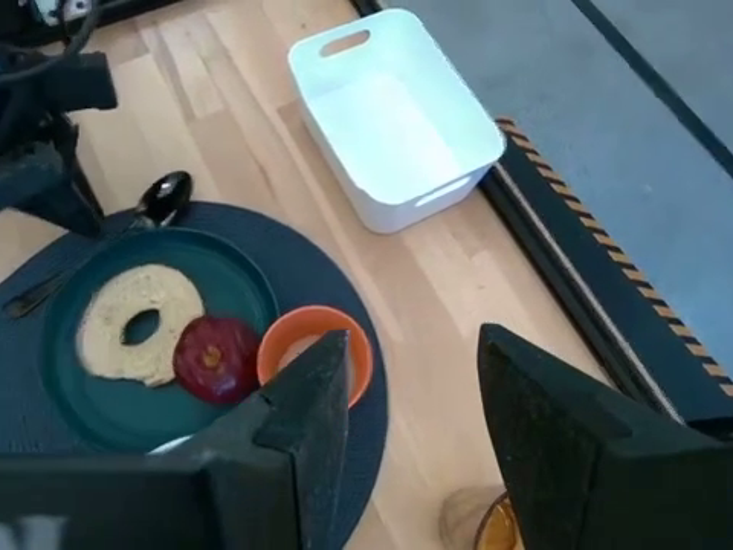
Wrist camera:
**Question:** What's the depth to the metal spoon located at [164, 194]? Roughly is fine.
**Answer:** ~46 cm

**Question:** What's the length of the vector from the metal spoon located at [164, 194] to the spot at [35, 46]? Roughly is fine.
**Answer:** ~26 cm

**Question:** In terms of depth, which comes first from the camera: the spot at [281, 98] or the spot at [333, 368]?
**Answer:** the spot at [333, 368]

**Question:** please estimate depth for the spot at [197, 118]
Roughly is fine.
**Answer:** ~53 cm

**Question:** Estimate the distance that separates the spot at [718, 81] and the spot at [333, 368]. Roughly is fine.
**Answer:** ~212 cm

